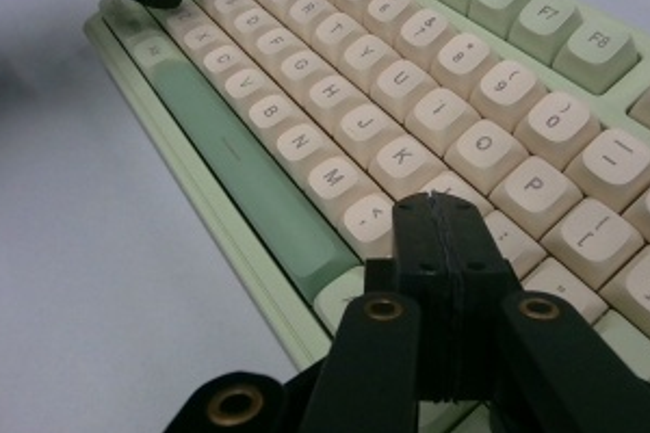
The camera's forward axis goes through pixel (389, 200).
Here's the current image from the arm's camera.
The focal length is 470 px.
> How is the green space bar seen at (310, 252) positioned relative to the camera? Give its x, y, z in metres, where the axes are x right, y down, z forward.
[-0.021, 0.014, 0.129]
